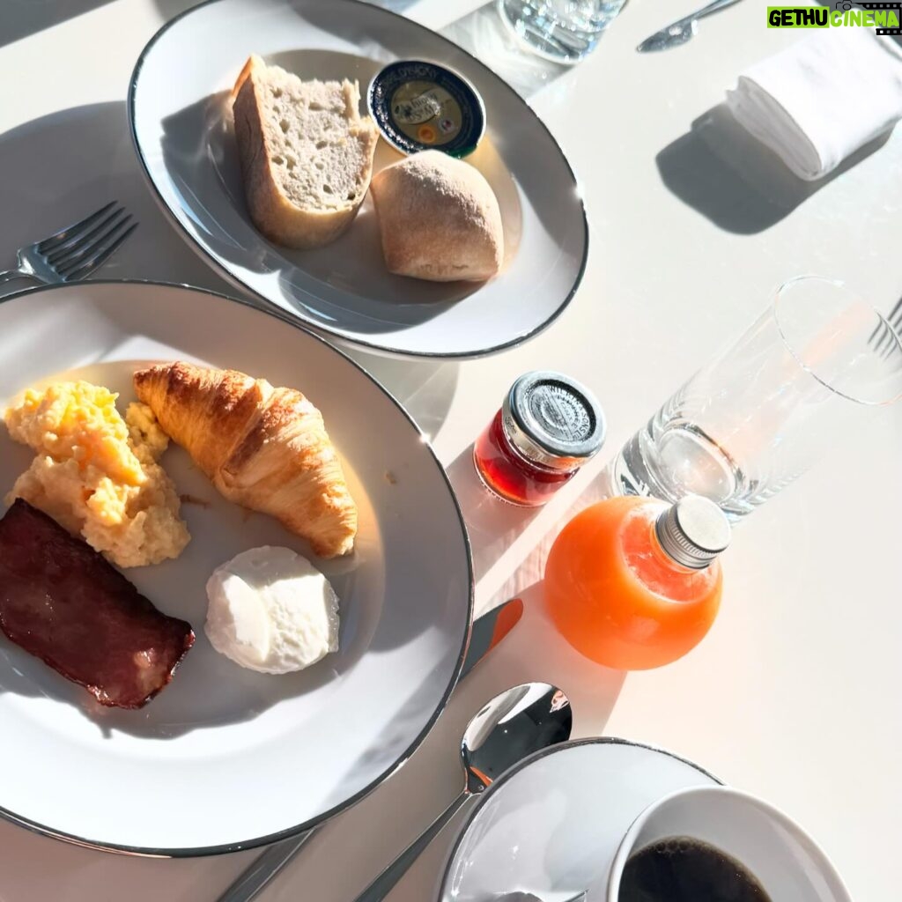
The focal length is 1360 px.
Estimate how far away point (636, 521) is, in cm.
59.2
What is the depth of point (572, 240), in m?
0.716
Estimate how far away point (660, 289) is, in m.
0.770
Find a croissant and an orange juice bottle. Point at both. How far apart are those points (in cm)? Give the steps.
Croissant: pixel (257, 448), depth ≈ 56.9 cm
Orange juice bottle: pixel (637, 578), depth ≈ 58.3 cm
Gap in the image plane ≈ 17.1 cm
Depth gap = 58.3 - 56.9 = 1.4 cm
Straight-line distance = √(gap in the image plane² + depth gap²) = √(17.1² + 1.4²) = 17.2 cm
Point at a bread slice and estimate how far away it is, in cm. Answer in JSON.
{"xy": [300, 153], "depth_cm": 67.3}
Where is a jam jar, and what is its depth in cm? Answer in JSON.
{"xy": [539, 438], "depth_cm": 60.2}
